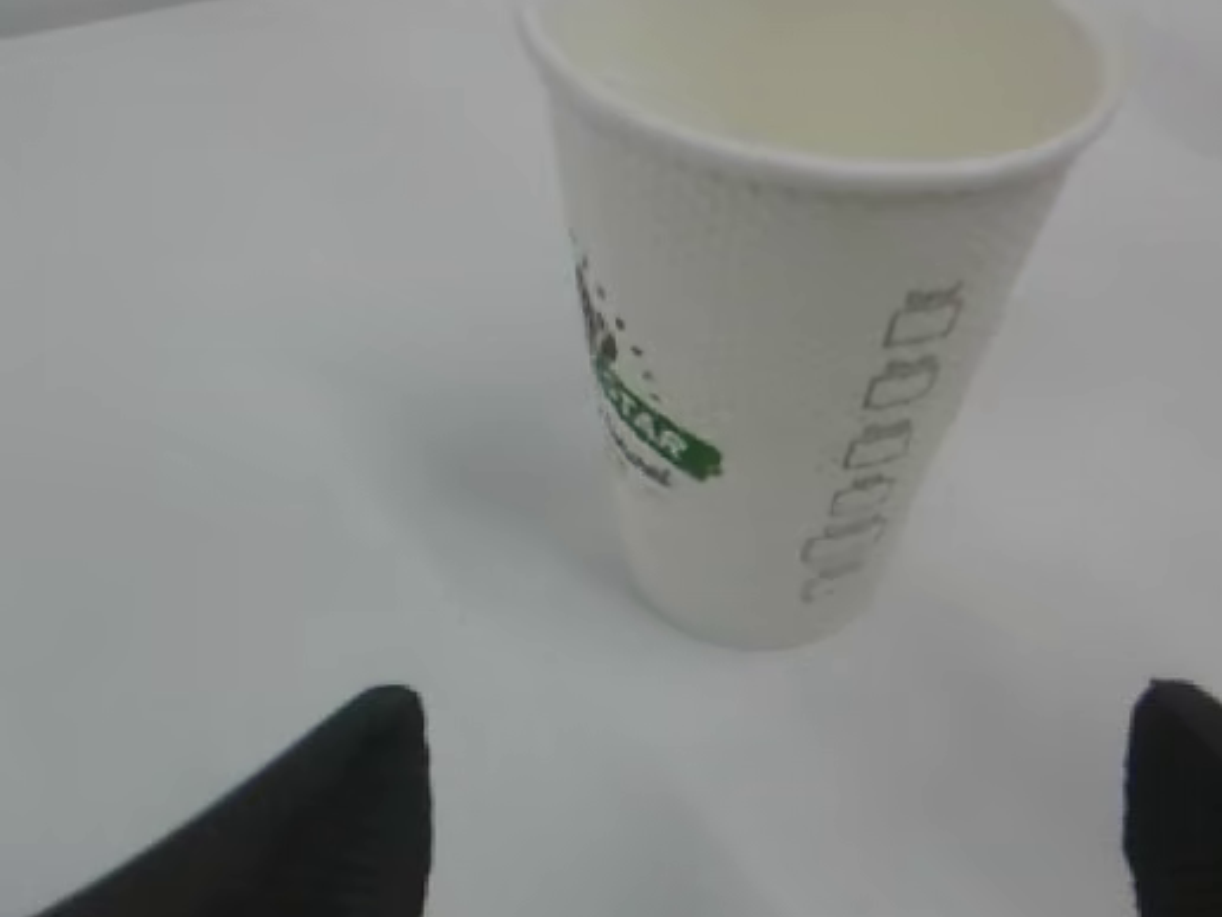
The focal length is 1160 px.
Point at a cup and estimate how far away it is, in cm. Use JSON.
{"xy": [806, 290], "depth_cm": 15.9}
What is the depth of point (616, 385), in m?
0.193
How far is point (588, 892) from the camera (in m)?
0.198
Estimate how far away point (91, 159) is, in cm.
33.0
